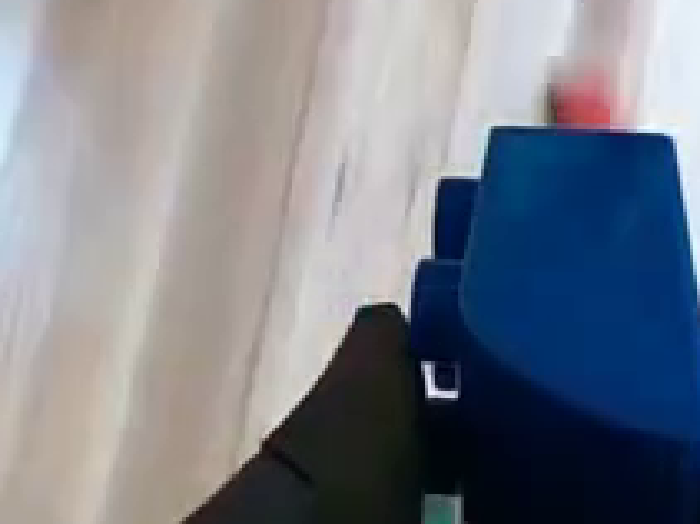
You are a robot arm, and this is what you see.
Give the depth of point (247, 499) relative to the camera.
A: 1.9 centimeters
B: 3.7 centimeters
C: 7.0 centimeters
C
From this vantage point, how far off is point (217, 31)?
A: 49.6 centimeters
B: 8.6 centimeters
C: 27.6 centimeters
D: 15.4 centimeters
C
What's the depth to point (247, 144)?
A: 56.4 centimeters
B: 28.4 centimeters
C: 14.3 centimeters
B
